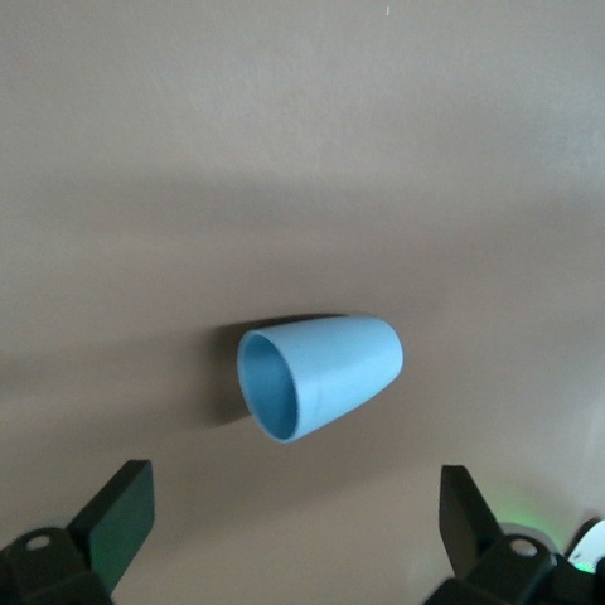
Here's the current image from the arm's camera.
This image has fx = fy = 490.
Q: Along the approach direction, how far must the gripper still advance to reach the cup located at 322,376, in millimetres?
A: 151
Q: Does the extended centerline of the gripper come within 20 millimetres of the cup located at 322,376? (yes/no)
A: yes
